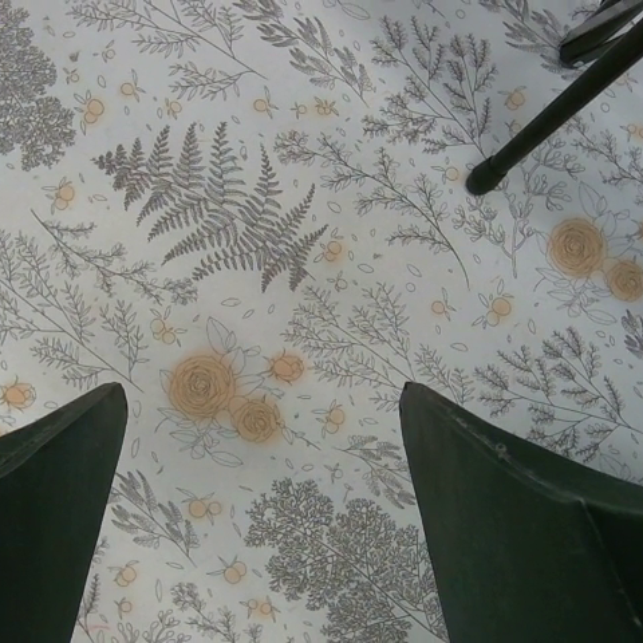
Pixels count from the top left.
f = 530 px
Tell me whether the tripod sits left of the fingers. no
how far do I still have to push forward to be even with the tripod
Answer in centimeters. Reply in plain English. The along-axis distance from the fingertips to the tripod works out to 26.5cm.
